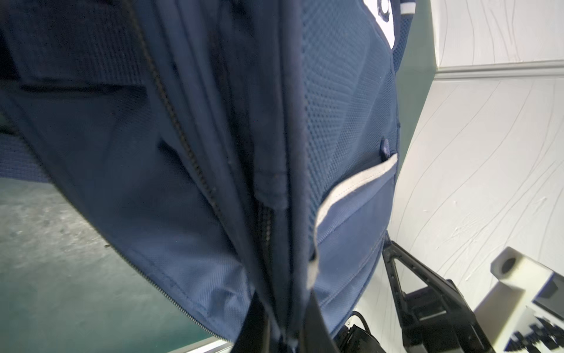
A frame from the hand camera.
Checking: how far is the surface at (x=67, y=301) from the surface at (x=513, y=107), in cm? Answer in JSON.
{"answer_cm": 96.1}
What's the camera depth reading for the surface at (x=513, y=107), in cm? Answer in JSON.
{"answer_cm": 56.4}
Is it the case that the surface at (x=79, y=59) is closer to the camera than the surface at (x=75, y=284)? Answer in JSON.
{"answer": true}
How far into the scene is the surface at (x=420, y=247), counting from the camera, in cm? Answer in JSON.
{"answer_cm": 62.0}
Depth difference? the surface at (x=478, y=220) vs. the surface at (x=67, y=301). Answer in cm. Answer in JSON.
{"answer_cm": 41.0}
